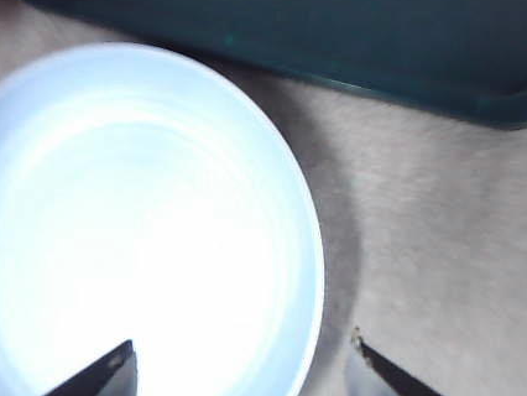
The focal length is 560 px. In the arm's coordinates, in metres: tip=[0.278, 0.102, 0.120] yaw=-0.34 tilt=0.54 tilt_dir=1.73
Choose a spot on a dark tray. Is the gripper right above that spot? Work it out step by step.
Dark tray: pixel (478, 37)
Spot straight below the gripper: (302, 334)
Offset right in the picture ≈ 0.067 m
Offset up in the picture ≈ 0.115 m
Picture right, in the arm's axes = (cos(yaw), sin(yaw)) = (cos(-0.34), sin(-0.34)) = (0.943, -0.333)
Picture up, in the arm's axes = (-sin(yaw), cos(yaw)) = (0.333, 0.943)
Move = offset right × picture right + offset up × picture up = 0.067 × (0.943, -0.333) + 0.115 × (0.333, 0.943) = (0.101, 0.086) m
New position = tip + move = (0.278, 0.102) + (0.101, 0.086) = (0.379, 0.188) m
Distance to move = √(0.101² + 0.086²) = 0.133 m
Lined up (within 0.02 m)? 0.133 ≥ 0.02, so no
